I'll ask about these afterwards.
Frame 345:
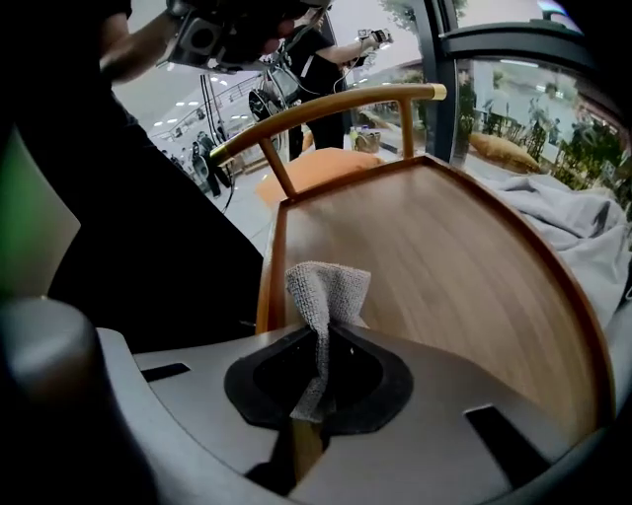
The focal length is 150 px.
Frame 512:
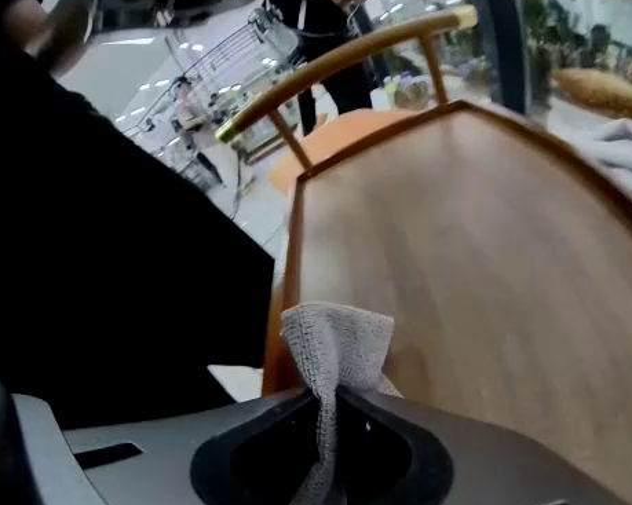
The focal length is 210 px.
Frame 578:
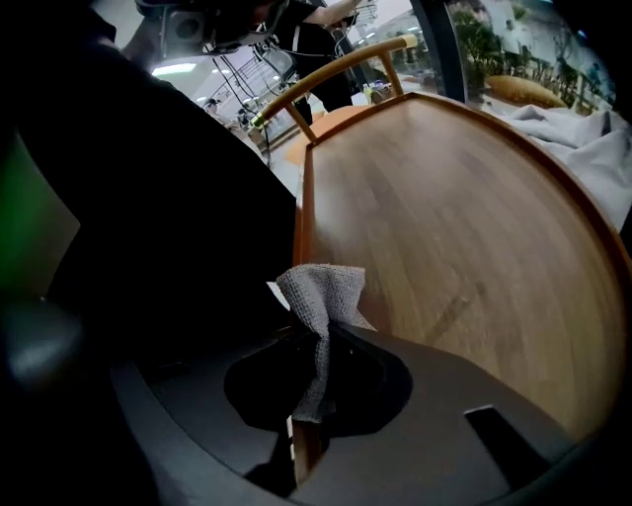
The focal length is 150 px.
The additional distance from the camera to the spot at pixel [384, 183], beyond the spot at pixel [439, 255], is 58mm.
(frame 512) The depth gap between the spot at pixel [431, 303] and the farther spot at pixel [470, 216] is 22mm.
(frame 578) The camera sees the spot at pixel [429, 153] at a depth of 133mm.
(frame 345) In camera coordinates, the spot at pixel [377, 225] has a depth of 164mm.
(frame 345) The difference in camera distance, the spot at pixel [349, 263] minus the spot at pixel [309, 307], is 45mm.
